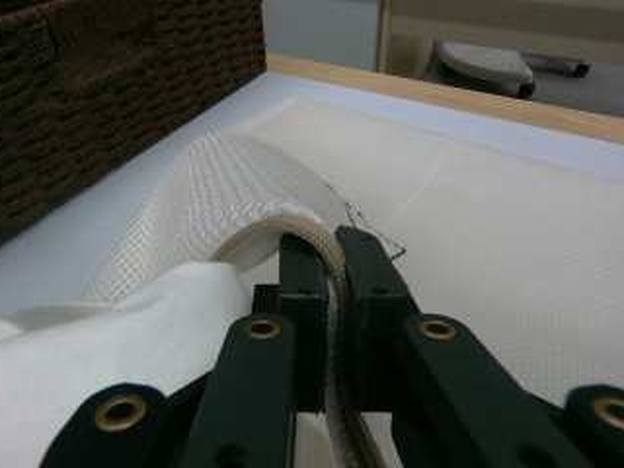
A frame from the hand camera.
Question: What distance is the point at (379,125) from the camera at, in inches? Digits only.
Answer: 13.9

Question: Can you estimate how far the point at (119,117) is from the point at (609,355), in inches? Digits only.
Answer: 12.9

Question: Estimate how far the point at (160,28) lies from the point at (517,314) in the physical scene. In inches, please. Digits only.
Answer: 12.1

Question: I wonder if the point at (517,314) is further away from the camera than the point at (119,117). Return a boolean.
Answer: false

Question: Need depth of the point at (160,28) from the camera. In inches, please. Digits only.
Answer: 12.3

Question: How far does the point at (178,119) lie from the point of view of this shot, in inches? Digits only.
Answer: 14.1

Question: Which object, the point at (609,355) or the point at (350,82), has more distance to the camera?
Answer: point at (350,82)

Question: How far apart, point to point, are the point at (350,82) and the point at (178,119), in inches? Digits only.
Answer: 7.1

